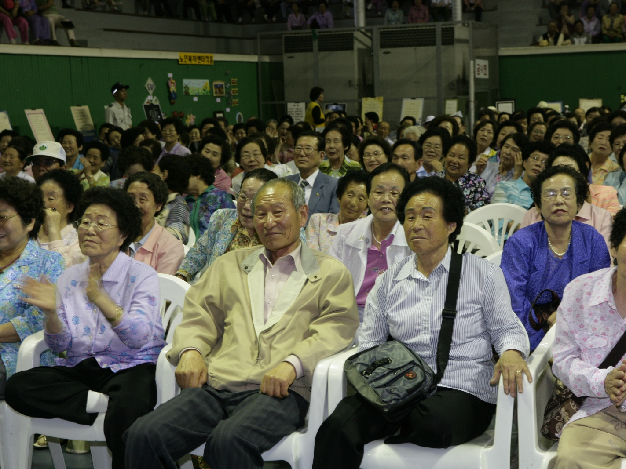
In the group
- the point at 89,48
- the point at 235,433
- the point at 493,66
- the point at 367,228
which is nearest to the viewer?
the point at 235,433

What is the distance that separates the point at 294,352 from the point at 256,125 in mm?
7631

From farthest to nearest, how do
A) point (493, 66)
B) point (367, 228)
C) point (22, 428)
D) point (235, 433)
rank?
point (493, 66)
point (367, 228)
point (22, 428)
point (235, 433)

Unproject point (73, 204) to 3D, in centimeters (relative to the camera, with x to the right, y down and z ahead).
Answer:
(-133, -17, 394)

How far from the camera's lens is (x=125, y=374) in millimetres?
2752

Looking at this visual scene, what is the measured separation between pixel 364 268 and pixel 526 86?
1528cm

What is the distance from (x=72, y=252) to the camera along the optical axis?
3583mm

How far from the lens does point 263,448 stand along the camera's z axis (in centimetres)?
242

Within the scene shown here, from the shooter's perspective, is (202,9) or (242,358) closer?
(242,358)

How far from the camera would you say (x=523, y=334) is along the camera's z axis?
2458 mm

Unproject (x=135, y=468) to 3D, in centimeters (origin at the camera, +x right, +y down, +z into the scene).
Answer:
(-60, 79, 240)

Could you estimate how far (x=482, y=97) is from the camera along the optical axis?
15629 mm

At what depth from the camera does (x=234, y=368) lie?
266 centimetres

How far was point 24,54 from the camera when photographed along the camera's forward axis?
1171 centimetres

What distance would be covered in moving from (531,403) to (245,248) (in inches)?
50.2

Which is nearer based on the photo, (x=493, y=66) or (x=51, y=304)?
(x=51, y=304)

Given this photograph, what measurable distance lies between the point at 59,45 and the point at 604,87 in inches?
471

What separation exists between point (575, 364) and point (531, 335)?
65 centimetres

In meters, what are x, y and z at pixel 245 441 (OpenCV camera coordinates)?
(-0.22, 0.68, 2.33)

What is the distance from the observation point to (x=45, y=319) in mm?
2687

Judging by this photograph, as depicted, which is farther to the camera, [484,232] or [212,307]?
[484,232]

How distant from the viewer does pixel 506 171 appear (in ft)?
19.0

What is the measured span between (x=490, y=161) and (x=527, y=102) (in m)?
11.9
